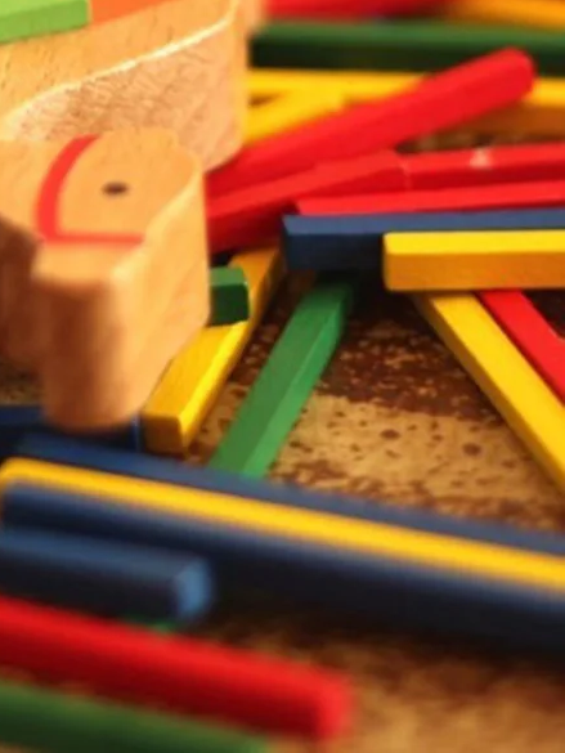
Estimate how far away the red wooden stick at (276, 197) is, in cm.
52.8
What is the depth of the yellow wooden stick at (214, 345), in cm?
50.4
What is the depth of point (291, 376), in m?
0.507
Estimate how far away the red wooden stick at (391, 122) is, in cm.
54.5
